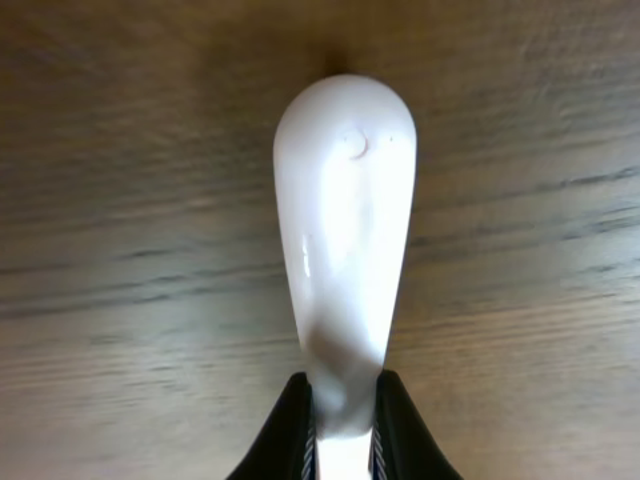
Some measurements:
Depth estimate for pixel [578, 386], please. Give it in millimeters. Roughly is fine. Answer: 103 mm
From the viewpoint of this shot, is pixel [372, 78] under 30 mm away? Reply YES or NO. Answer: NO
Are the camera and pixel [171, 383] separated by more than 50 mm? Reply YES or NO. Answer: YES
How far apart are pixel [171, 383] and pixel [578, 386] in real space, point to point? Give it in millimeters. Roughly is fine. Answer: 101 mm
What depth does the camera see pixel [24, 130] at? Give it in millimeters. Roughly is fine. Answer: 79 mm
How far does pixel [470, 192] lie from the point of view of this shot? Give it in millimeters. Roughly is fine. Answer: 80 mm
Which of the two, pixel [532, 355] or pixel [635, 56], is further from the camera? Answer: pixel [532, 355]
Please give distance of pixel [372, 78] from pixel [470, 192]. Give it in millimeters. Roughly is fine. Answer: 28 mm
